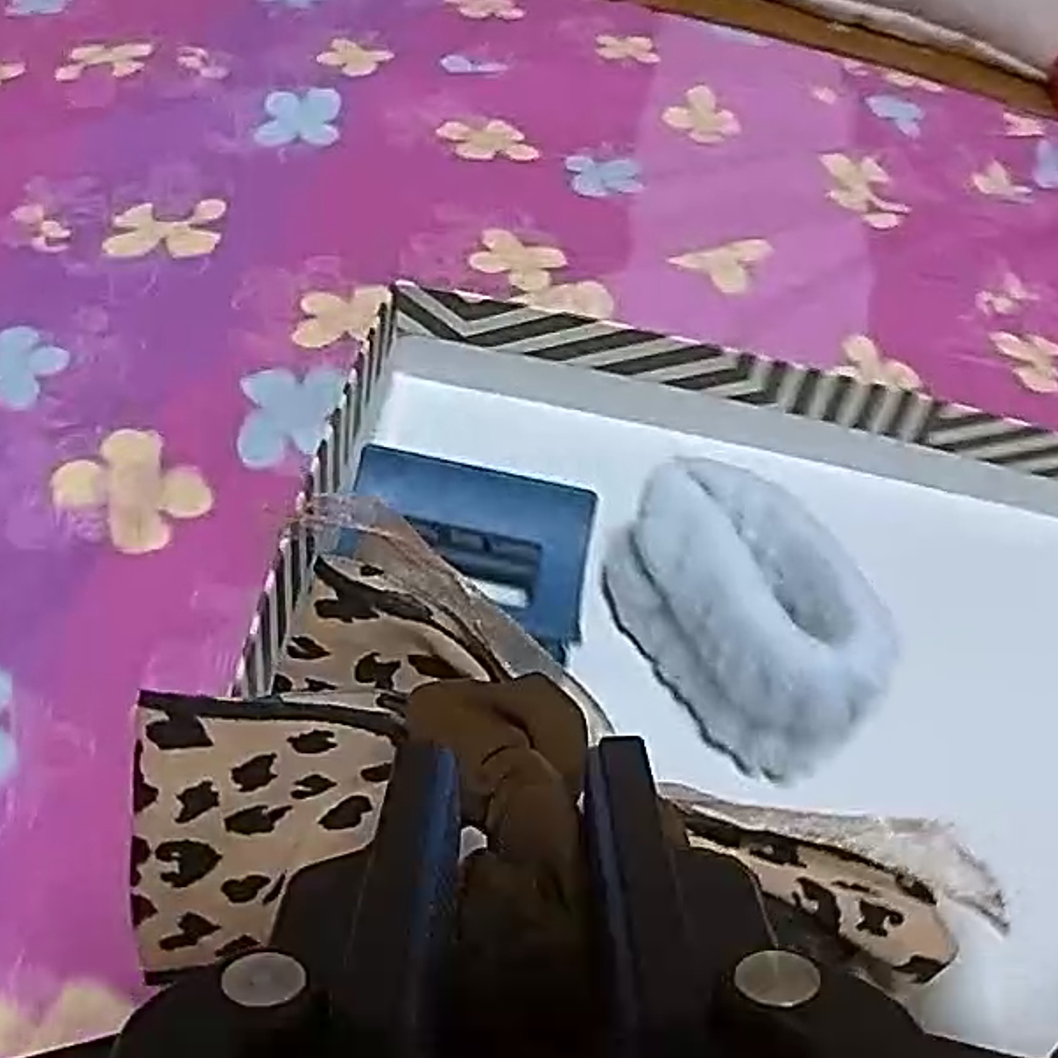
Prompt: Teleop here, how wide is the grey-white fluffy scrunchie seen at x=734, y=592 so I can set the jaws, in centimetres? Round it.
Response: 6 cm.

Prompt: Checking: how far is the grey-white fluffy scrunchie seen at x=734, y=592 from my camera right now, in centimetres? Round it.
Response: 25 cm.

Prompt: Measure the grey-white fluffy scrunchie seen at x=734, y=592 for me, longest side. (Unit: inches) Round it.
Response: 3 in.

